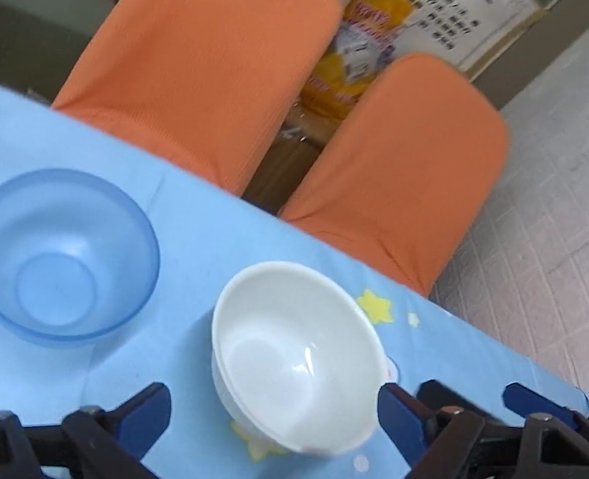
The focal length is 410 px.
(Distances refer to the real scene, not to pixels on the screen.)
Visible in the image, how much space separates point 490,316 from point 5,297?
91.7cm

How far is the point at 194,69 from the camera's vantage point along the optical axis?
0.638m

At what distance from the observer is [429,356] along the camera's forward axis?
0.350 meters

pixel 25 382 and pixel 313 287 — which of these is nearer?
pixel 25 382

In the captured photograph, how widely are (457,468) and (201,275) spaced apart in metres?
0.217

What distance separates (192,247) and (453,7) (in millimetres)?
1090

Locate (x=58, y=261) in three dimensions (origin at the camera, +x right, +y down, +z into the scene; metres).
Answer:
(-0.137, 0.009, 0.207)

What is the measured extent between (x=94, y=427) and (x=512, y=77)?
1343 millimetres

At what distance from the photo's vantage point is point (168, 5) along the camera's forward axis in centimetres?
58.0

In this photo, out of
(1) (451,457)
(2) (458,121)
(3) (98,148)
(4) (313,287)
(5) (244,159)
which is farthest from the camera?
(2) (458,121)

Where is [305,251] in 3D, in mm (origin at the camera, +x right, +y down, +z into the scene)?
(9, 10, 335)

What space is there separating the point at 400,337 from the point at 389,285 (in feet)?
0.187

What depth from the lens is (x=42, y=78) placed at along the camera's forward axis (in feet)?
3.941

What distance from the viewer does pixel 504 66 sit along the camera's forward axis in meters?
1.048

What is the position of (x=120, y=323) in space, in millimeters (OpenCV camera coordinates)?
(-78, 36, 169)

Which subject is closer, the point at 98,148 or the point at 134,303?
the point at 134,303

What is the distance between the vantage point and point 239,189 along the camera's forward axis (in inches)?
27.78

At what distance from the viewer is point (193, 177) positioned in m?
0.312

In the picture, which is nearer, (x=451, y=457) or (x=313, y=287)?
(x=451, y=457)

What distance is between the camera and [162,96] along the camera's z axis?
66.3 cm

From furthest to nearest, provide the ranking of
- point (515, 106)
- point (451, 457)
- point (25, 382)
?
point (515, 106) > point (25, 382) > point (451, 457)

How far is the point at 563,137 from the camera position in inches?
33.86

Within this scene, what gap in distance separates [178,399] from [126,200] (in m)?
0.113
